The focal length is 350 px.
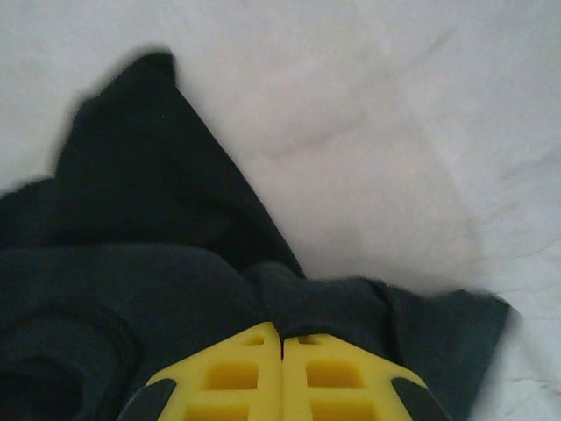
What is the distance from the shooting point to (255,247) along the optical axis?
0.922 feet

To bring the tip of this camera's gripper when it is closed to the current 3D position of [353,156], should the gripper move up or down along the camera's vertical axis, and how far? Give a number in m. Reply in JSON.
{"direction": "up", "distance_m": 0.082}

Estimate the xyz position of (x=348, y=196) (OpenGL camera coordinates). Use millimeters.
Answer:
(60, 13, -288)

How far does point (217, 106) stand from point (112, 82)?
108mm

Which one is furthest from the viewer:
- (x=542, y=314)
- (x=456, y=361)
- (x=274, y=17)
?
(x=274, y=17)

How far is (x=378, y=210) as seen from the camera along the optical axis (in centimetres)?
28.3

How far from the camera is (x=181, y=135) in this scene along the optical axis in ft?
1.000

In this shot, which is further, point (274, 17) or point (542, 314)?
point (274, 17)

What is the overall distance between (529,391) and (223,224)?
26.4 centimetres

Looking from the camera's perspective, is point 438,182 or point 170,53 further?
point 170,53

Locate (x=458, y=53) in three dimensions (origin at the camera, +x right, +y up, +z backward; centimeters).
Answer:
(15.0, 13.0, -28.1)

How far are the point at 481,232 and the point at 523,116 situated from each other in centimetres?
9.8

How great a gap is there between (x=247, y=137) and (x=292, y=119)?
43mm

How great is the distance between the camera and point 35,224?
0.296 metres

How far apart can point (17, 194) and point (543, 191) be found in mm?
453

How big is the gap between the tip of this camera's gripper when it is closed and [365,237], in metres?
0.204

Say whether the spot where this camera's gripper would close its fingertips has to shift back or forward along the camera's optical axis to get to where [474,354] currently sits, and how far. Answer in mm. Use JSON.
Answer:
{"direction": "forward", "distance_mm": 129}

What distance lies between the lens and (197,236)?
285 mm

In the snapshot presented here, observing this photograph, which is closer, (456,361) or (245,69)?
(456,361)

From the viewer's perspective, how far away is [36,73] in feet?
1.172

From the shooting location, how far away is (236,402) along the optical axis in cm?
6.1

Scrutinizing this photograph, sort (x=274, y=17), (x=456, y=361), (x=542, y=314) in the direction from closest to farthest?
(x=456, y=361) → (x=542, y=314) → (x=274, y=17)

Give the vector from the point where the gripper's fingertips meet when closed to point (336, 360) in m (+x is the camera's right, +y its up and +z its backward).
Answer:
(0.011, 0.004, 0.022)

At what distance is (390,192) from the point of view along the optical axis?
0.282m

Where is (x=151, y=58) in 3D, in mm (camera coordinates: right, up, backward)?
(-120, 147, -328)

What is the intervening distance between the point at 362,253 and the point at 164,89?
9.06 inches

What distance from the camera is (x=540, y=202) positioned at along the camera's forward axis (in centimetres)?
26.2
